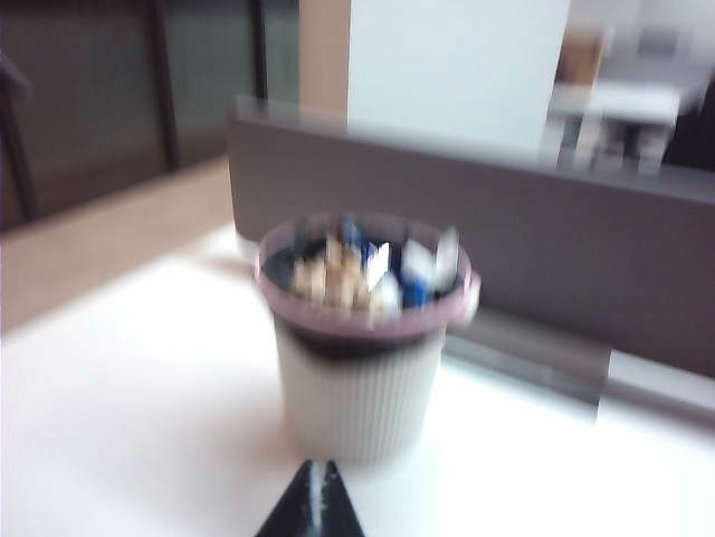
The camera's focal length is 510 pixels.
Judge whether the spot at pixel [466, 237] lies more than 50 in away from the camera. nope
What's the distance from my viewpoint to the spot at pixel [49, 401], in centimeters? 72.0 cm
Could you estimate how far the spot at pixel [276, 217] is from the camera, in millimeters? 1034 mm
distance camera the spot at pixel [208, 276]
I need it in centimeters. 103.8 cm
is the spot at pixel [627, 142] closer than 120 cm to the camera nope
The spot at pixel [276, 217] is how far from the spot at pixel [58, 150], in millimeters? 2559 mm
